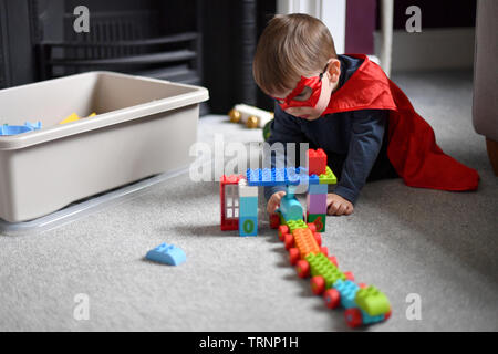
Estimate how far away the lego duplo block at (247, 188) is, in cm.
95.6
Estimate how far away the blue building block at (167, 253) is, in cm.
89.6
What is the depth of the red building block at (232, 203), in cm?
99.9
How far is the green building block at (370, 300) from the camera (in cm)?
70.6
